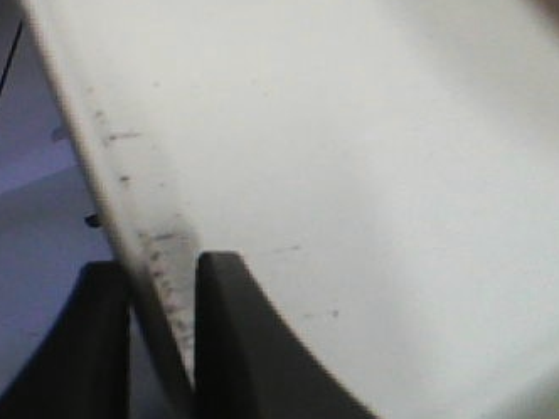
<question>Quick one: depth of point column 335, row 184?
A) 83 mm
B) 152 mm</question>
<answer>B) 152 mm</answer>
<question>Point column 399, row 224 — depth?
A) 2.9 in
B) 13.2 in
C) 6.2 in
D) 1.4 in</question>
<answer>C) 6.2 in</answer>
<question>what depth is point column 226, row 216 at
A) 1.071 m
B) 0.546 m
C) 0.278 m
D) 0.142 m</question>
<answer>D) 0.142 m</answer>
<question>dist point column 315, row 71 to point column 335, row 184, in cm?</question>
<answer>2.0 cm</answer>
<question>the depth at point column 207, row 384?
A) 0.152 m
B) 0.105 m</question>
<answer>B) 0.105 m</answer>
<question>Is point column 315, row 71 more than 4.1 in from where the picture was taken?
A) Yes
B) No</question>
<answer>A) Yes</answer>
